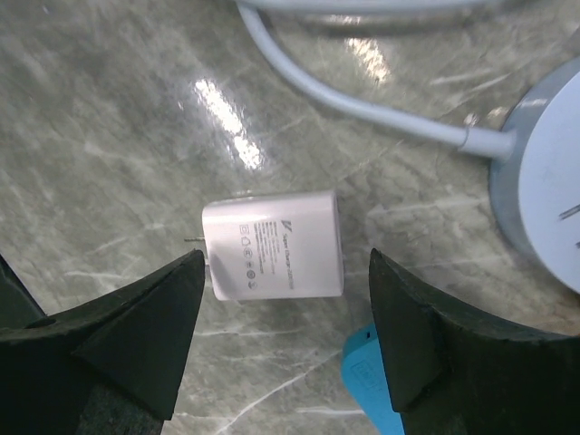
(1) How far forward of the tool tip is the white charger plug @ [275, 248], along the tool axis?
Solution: 0.2 inches.
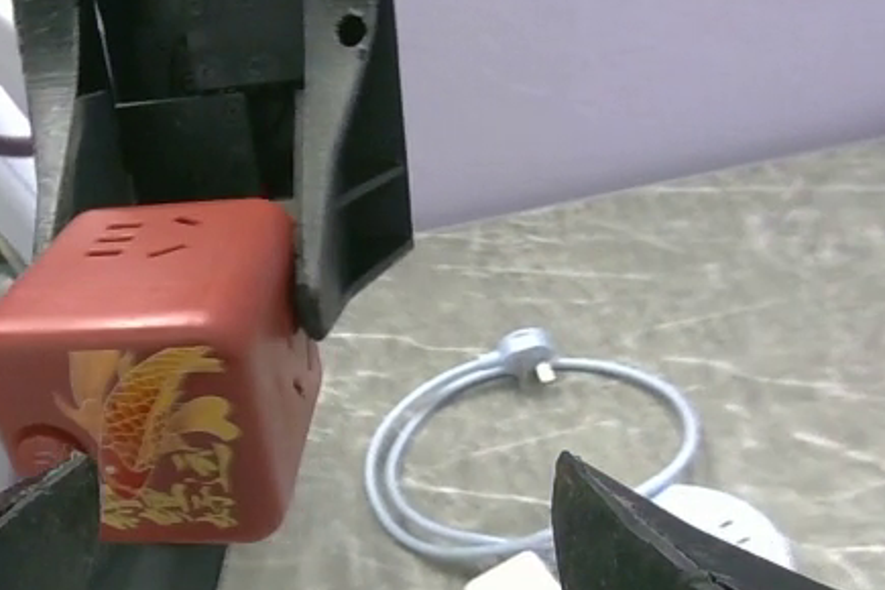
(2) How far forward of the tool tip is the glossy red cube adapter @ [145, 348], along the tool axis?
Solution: 0.5 inches.
